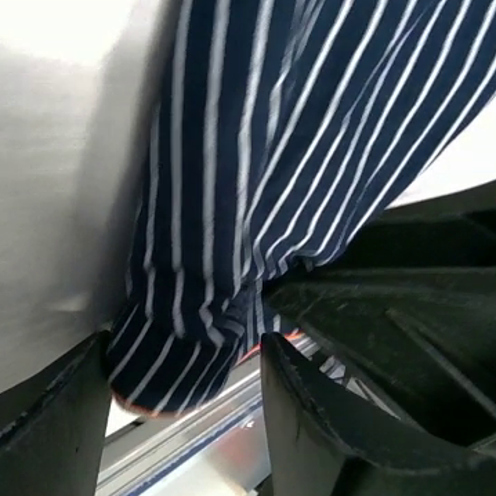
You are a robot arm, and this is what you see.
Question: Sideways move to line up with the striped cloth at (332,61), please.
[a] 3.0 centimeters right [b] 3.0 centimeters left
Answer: [a]

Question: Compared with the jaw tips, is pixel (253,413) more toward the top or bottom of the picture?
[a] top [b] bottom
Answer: [b]

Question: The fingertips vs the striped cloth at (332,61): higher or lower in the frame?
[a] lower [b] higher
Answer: [a]

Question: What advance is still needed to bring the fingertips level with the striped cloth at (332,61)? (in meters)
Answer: 0.021 meters

